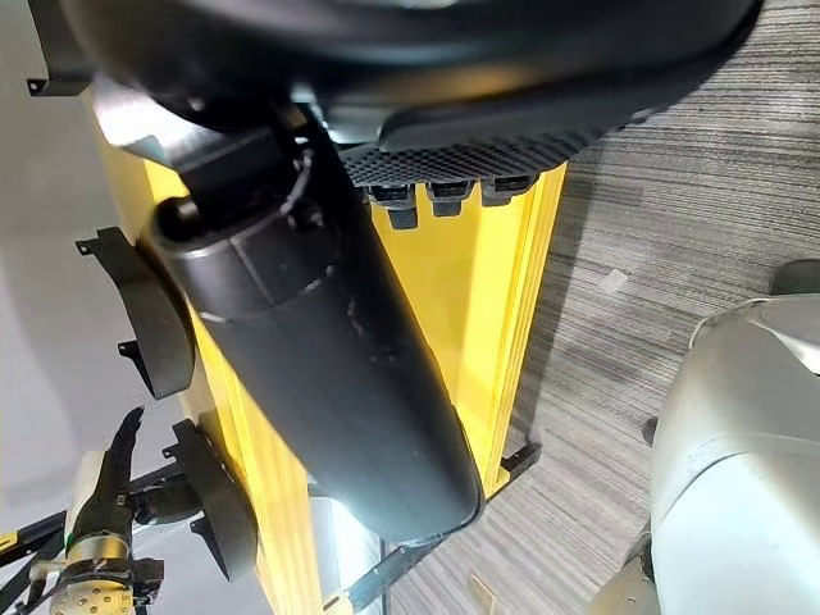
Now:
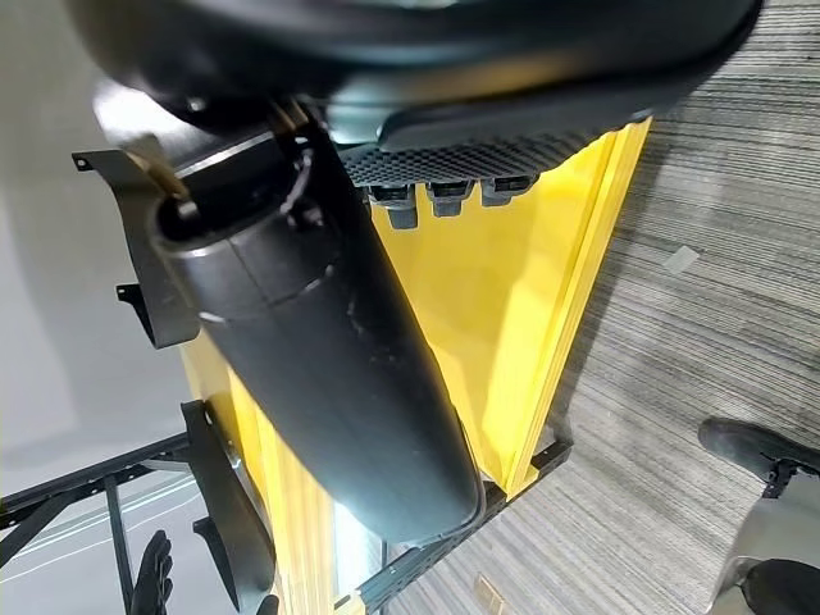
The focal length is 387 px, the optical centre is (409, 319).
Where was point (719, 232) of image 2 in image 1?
[642, 257]
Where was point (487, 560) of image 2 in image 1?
[477, 558]
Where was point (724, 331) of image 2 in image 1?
[655, 341]
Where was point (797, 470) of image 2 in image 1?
hidden
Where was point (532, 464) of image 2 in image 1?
[502, 466]
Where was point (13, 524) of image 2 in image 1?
[30, 553]
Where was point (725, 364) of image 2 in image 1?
[659, 370]
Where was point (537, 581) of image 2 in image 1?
[523, 575]
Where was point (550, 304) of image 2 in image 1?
[493, 332]
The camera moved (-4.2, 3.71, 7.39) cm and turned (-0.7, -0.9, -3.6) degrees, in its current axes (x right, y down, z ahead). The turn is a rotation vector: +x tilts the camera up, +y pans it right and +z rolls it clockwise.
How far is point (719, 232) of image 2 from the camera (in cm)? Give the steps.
Same point in image 1: (642, 257)
Lens distortion: small
Corrected for the turn = (642, 257) rotated by (0.7, 0.9, 3.6) degrees = (654, 267)
Parallax in x = 654 − 719 = -65 px
Pixels from centre = 654 − 409 = 245 px
Depth = (focal length × move right − pixels from centre × move ahead) ÷ parallax = (387 × (-4.2) − 245 × 7.39) ÷ (-65) = (-1625.4 − 1810.55) ÷ (-65) = -3435.95 ÷ (-65) = 52.9 cm
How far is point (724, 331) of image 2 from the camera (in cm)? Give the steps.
Same point in image 1: (655, 341)
Lens distortion: small
Corrected for the turn = (655, 341) rotated by (0.7, 0.9, 3.6) degrees = (662, 352)
Parallax in x = 662 − 724 = -62 px
Pixels from centre = 662 − 409 = 253 px
Depth = (focal length × move right − pixels from centre × move ahead) ÷ parallax = (387 × (-4.2) − 253 × 7.39) ÷ (-62) = (-1625.4 − 1869.67) ÷ (-62) = -3495.07 ÷ (-62) = 56.4 cm
